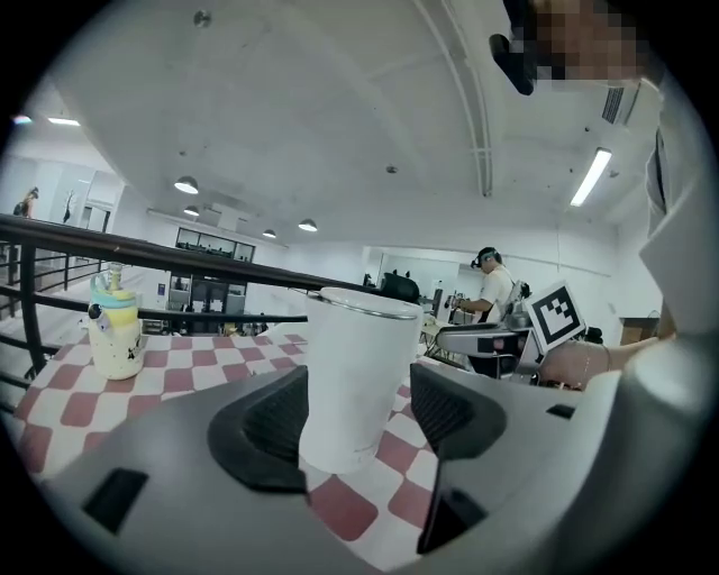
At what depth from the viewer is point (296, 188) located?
4250 millimetres

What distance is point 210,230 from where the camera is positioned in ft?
15.446

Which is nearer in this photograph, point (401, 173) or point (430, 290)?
point (401, 173)

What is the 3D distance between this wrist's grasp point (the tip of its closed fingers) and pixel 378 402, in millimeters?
119

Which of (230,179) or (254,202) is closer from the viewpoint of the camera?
(230,179)

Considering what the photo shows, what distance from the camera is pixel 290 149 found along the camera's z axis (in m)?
2.822

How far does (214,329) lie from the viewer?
562.1cm

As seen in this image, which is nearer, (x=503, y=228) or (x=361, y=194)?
(x=503, y=228)

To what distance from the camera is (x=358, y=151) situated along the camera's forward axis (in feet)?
9.110

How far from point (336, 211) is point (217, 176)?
3.740 m

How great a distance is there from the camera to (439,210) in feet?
11.207

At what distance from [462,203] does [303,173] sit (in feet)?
12.331

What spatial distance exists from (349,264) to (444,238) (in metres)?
2.639

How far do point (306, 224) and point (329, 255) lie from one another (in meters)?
1.368

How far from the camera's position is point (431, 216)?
3.517 metres

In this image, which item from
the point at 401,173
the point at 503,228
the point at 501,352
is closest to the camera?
the point at 501,352

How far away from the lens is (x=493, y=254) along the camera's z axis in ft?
4.084

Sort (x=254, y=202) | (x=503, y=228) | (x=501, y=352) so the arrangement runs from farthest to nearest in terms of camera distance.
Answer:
1. (x=254, y=202)
2. (x=503, y=228)
3. (x=501, y=352)

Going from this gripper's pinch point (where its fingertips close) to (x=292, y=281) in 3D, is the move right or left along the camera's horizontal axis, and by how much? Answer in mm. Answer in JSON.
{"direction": "left", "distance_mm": 321}

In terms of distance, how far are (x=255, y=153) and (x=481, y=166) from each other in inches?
177.13

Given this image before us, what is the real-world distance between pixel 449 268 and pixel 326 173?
4183 millimetres

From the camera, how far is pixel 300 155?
3.004m

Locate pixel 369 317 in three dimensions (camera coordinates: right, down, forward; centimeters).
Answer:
(0.9, 3.2, 17.1)

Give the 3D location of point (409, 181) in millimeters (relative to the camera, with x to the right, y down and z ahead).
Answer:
(1122, -2388, 3407)

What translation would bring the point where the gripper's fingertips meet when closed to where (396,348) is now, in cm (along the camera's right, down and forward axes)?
(3.3, 1.8, 7.4)

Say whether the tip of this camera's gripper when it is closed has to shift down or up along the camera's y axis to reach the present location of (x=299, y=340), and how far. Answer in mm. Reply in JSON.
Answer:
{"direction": "down", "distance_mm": 163}

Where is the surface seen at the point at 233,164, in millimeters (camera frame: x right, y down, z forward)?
(-3127, -3017, 3058)
